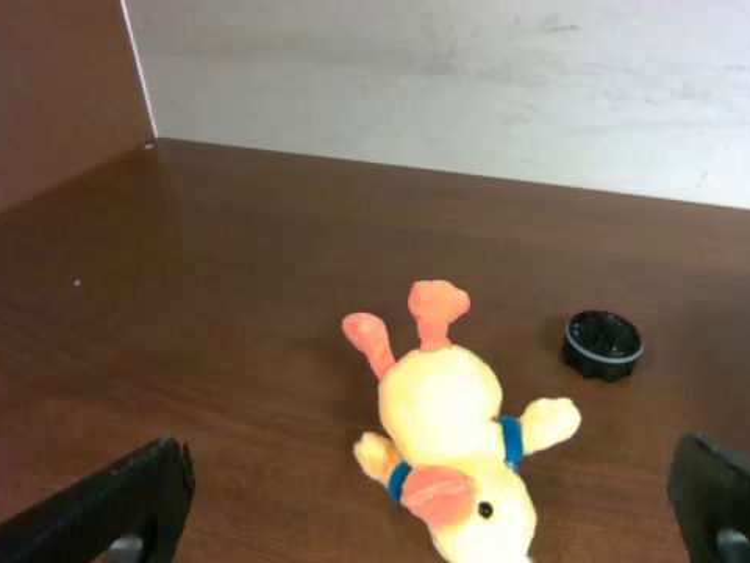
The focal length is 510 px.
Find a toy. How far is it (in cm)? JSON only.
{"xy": [444, 462], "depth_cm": 23.9}
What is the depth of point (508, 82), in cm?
55.4
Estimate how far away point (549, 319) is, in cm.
39.4
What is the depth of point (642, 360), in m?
0.36
